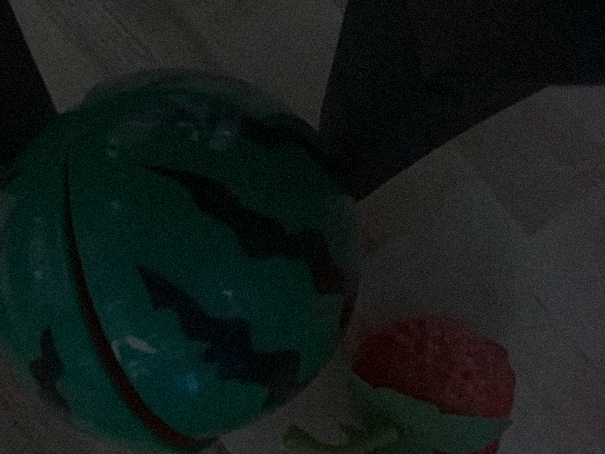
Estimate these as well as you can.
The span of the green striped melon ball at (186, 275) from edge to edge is 5.6 centimeters.
